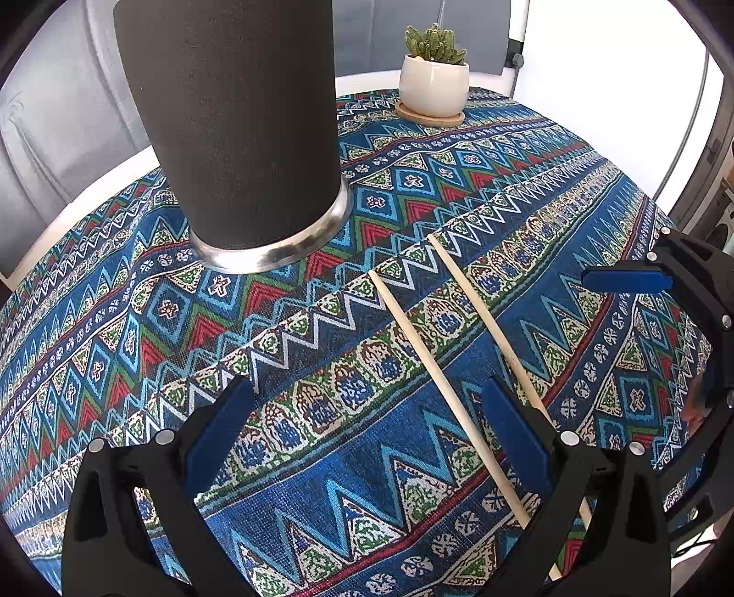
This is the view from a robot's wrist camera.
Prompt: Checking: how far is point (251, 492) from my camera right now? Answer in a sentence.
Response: It's about 0.091 m away.

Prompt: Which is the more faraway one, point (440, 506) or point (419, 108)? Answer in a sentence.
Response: Point (419, 108), it's more distant.

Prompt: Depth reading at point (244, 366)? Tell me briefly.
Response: About 0.122 m from the camera.

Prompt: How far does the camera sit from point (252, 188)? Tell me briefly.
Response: Estimated at 0.117 m.

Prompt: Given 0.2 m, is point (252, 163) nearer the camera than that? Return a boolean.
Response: true

